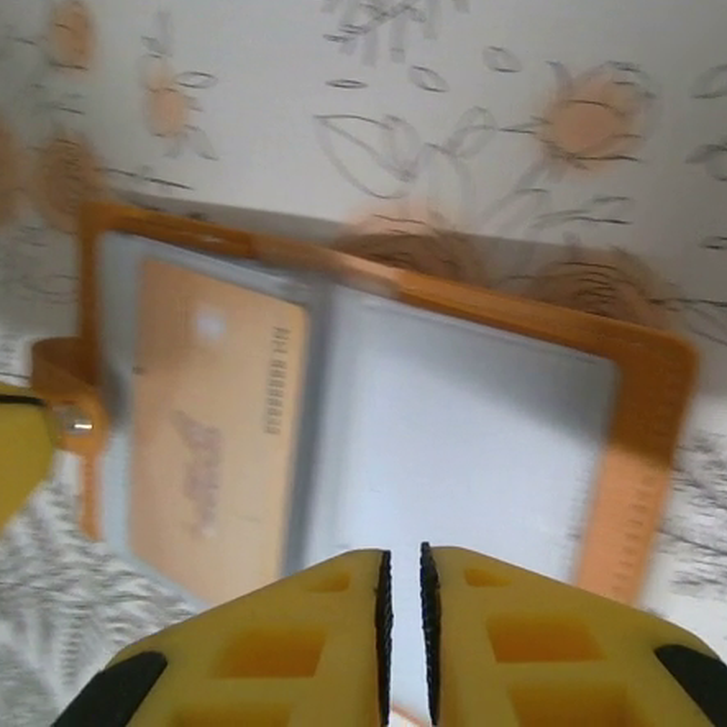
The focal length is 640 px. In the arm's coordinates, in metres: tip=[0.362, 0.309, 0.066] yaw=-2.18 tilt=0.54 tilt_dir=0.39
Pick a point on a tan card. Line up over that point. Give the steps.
Tan card: pixel (220, 345)
Spot straight below the gripper: (499, 474)
Gap right in the picture ~ -0.064 m
Gap up in the picture ~ 0.025 m
Picture right, in the arm's axes = (cos(yaw), sin(yaw)) = (cos(-2.18), sin(-2.18)) = (-0.572, -0.820)
Picture up, in the arm's axes = (-sin(yaw), cos(yaw)) = (0.820, -0.572)
Move = gap right * picture right + gap up * picture up = -0.064 * (-0.572, -0.820) + 0.025 * (0.820, -0.572) = (0.057, 0.038) m
Goal = tip + move = (0.362, 0.309) + (0.057, 0.038) = (0.419, 0.347) m
Distance to move = sqrt(0.057**2 + 0.038**2) = 0.069 m
Lined up already (within 0.02 m)? 0.069 >= 0.02, so no
